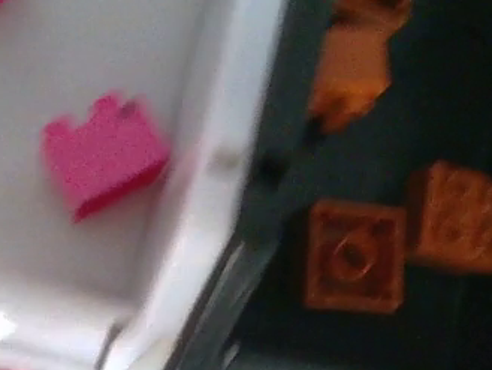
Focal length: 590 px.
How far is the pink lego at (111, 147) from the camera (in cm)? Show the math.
Actual span ≈ 3.1 cm
Edges: (53, 177), (153, 126)
Span in pixels = √((153 − 53)² + (177 − 126)²) = 112 px
Distance from the camera = focal length × actual span ÷ span in pixels = 590 × 3.1 ÷ 112 = 16.3 cm
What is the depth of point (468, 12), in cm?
23.1
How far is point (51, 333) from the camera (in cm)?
15.3
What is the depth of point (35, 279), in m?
0.185
